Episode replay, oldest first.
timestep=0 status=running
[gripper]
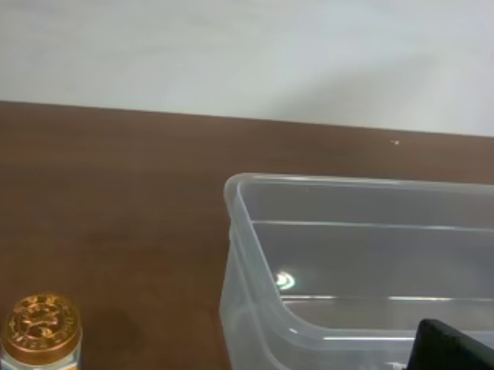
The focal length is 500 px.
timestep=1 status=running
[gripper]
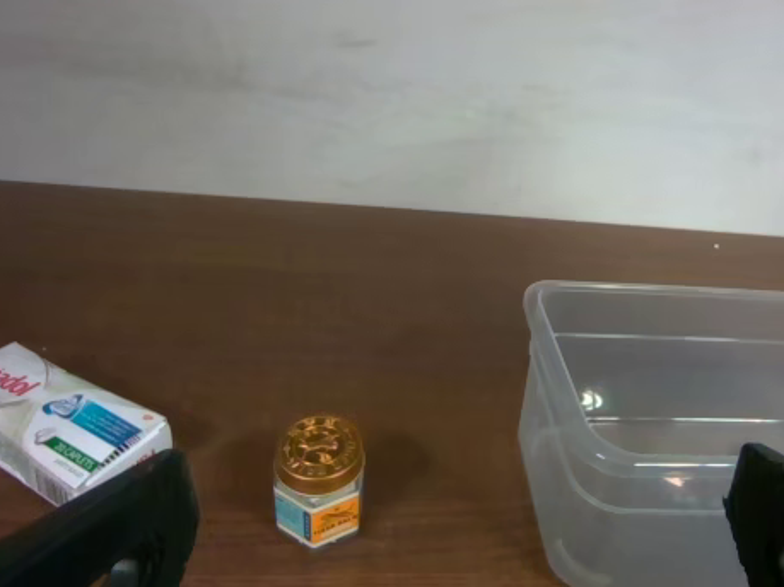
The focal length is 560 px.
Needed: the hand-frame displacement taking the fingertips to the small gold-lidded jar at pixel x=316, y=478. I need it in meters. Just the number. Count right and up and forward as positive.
[-0.065, -0.109, 0.105]
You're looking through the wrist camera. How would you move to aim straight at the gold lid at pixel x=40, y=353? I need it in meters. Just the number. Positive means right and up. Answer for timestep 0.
[-0.064, -0.110]
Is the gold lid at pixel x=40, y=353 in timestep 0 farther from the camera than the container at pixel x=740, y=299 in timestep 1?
no
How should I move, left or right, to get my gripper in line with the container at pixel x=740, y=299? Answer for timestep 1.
right
